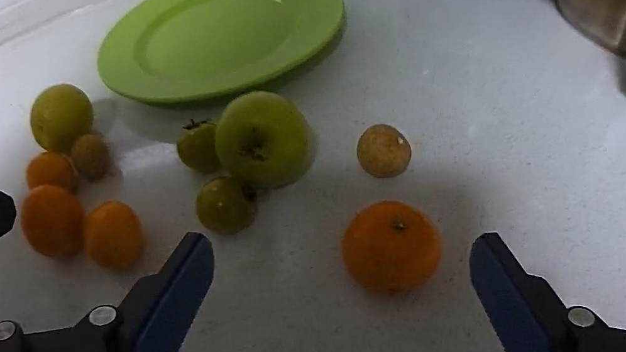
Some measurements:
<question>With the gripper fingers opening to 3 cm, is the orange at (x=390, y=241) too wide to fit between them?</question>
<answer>Yep</answer>
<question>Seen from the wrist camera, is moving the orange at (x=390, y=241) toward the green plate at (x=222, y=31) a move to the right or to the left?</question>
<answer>Left</answer>
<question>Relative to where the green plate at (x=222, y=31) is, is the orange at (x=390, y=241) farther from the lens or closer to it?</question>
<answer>Closer</answer>
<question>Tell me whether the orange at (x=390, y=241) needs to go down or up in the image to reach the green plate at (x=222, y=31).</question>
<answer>Up</answer>
